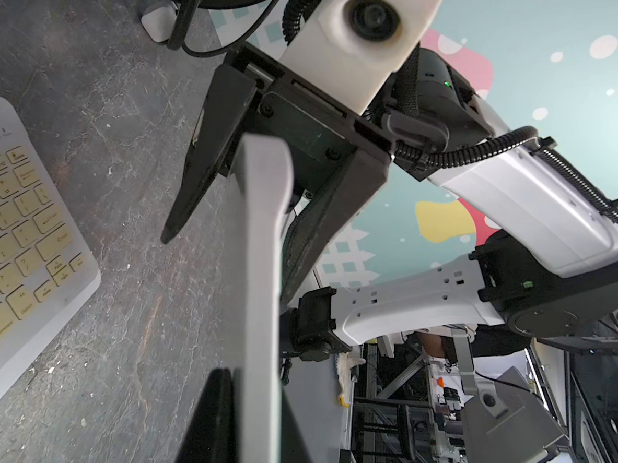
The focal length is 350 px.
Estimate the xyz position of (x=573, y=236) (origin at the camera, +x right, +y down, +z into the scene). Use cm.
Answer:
(21.7, 0.1, 34.6)

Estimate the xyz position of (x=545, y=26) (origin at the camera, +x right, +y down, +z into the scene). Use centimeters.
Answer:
(34.6, -29.0, 57.1)

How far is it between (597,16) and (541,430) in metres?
0.657

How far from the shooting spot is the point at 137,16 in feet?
1.279

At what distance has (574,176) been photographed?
0.336 meters

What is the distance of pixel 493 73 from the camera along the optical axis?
617mm

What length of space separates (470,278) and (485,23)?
0.382m

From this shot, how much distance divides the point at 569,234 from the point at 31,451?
456mm

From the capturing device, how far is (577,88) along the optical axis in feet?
2.017

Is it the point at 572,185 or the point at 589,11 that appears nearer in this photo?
the point at 572,185

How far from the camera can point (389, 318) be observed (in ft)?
1.643

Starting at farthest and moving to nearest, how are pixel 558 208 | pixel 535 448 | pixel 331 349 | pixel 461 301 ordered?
pixel 535 448, pixel 331 349, pixel 461 301, pixel 558 208

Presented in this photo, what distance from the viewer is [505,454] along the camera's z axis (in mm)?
789

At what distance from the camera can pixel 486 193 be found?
314mm

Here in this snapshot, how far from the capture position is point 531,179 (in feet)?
1.015

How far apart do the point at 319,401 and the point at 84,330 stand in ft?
2.100

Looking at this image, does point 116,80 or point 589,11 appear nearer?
point 116,80

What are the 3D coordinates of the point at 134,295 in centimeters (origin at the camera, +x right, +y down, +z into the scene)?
(-18.3, 6.3, 34.9)

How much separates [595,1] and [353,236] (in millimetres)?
531

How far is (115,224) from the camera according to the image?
331 millimetres

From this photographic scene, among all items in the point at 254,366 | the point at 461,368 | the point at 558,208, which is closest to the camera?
the point at 254,366

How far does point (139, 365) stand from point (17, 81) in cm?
27.6

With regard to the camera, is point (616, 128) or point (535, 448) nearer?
point (616, 128)
